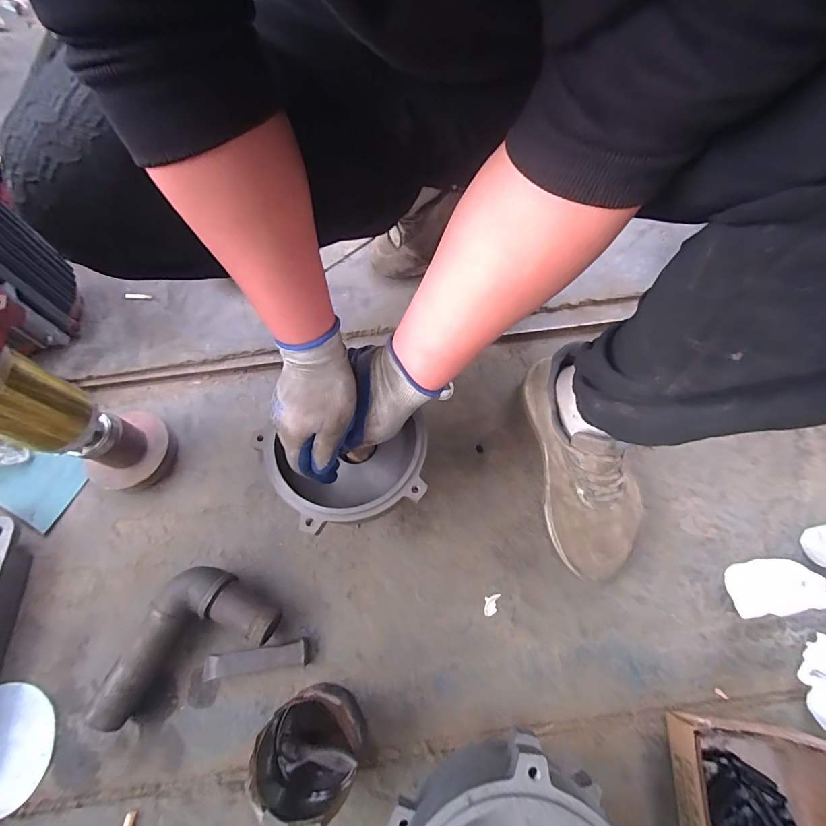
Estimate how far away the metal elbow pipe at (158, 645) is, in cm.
49.3
